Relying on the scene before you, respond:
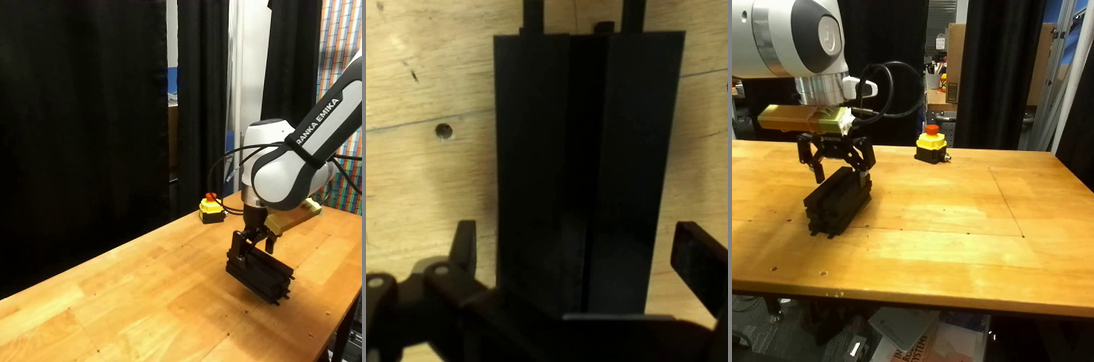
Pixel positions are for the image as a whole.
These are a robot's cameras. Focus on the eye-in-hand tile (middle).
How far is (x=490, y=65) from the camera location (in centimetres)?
19.7

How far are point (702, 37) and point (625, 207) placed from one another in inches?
4.27

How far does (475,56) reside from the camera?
195 mm

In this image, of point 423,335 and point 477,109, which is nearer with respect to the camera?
point 423,335

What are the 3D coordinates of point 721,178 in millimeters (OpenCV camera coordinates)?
(102, -1, 232)

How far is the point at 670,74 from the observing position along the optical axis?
13.6 centimetres

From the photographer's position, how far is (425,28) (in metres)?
0.187

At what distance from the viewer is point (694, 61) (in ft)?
0.674

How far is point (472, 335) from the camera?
0.092 metres

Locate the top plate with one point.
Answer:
(545,151)

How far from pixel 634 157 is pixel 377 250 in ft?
0.576

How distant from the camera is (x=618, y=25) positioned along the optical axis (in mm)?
195

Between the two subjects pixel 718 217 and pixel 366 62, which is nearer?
pixel 366 62

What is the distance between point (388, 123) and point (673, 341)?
17.9 centimetres

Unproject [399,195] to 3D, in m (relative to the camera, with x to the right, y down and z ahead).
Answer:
(-0.091, 0.009, 0.219)

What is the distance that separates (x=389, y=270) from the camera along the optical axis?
23.7 cm

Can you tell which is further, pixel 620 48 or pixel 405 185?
pixel 405 185

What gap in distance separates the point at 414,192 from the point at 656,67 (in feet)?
0.504
